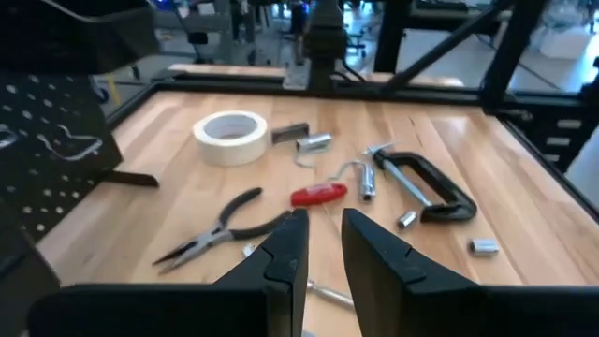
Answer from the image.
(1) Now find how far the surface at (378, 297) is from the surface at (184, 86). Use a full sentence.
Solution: The vector from the surface at (184, 86) to the surface at (378, 297) has a length of 69.8 centimeters.
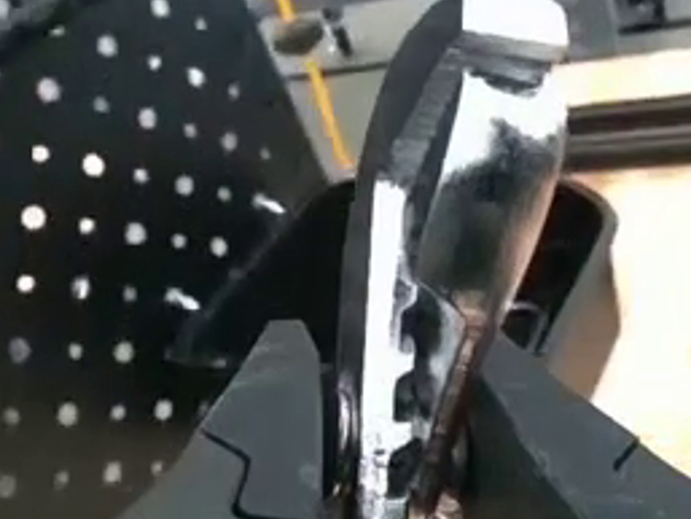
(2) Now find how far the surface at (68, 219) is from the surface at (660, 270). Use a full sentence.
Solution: The vector from the surface at (660, 270) to the surface at (68, 219) has a length of 42.8 centimeters.
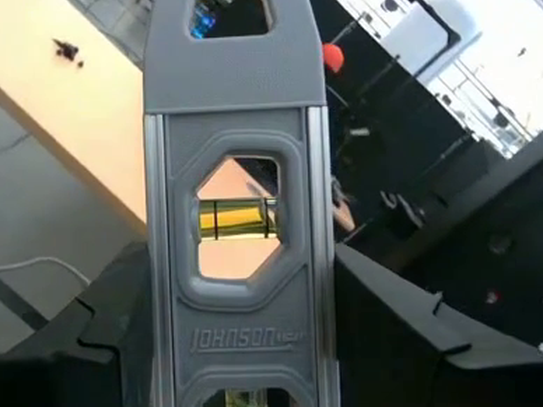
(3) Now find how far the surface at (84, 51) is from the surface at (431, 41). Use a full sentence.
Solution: The vector from the surface at (431, 41) to the surface at (84, 51) has a length of 252.2 centimeters.
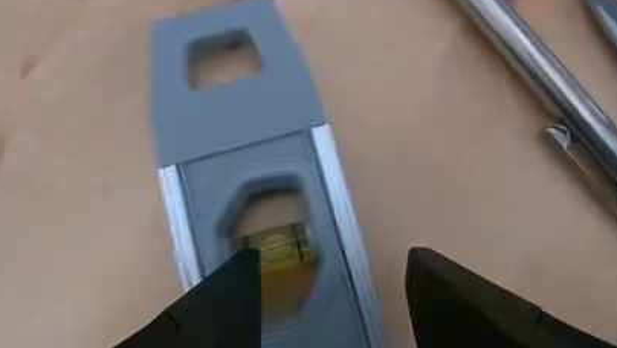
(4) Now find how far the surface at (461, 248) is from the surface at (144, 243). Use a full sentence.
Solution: The vector from the surface at (144, 243) to the surface at (461, 248) has a length of 7.8 centimeters.
